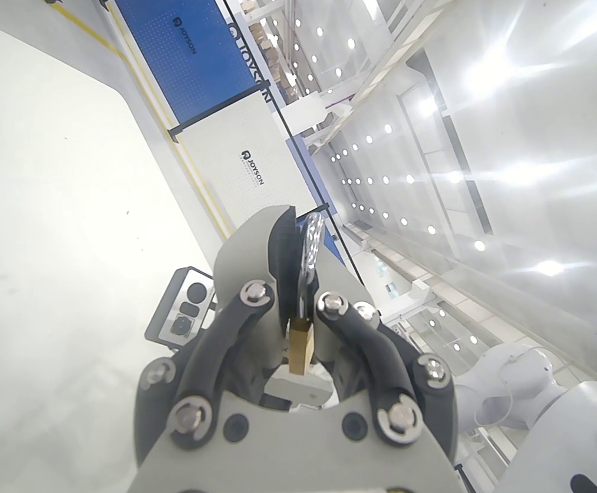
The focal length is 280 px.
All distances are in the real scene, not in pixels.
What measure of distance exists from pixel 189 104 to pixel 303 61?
17.717 feet

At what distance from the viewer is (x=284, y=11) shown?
243.00 inches

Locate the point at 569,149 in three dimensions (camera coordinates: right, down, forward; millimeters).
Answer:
(3340, -1187, 3159)

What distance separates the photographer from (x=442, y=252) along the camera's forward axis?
6.334 meters

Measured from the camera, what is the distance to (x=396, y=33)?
13.650 feet

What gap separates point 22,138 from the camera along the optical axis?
0.996 feet

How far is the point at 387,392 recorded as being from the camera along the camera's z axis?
6.7 centimetres

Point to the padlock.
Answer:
[302, 349]

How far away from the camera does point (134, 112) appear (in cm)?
225.9

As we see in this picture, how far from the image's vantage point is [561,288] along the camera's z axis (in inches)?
160.74

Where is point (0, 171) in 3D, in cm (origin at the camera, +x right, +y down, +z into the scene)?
(-29.5, -7.3, 26.2)

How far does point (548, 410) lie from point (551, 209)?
15.335 ft

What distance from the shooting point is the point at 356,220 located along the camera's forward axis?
25.003 ft

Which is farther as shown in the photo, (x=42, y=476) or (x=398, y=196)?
(x=398, y=196)

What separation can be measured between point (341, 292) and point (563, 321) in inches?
237.24

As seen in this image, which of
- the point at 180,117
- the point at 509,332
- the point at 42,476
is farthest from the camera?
the point at 509,332

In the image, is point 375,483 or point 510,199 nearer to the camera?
point 375,483

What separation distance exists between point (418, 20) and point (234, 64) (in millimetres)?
3000
